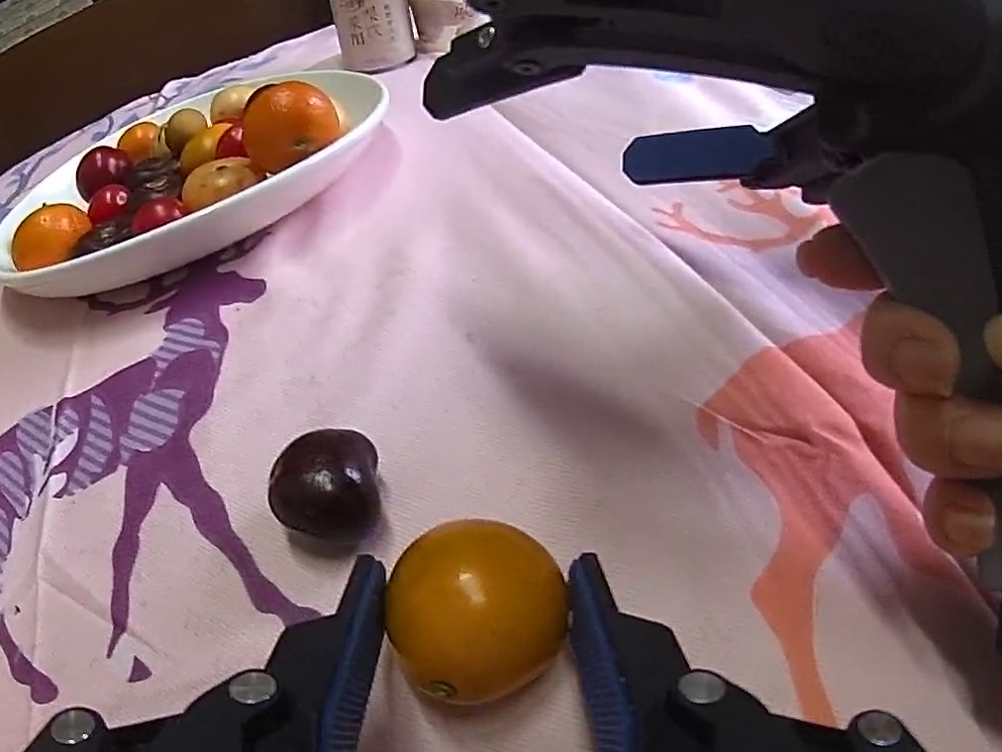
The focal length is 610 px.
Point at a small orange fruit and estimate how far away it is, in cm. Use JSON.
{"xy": [476, 609], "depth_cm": 10.9}
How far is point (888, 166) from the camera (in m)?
0.089
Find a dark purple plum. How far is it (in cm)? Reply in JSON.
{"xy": [323, 483], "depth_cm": 14.4}
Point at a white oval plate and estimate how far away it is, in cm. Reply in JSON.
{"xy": [326, 163], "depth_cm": 24.9}
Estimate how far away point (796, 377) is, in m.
0.170
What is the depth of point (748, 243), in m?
0.222
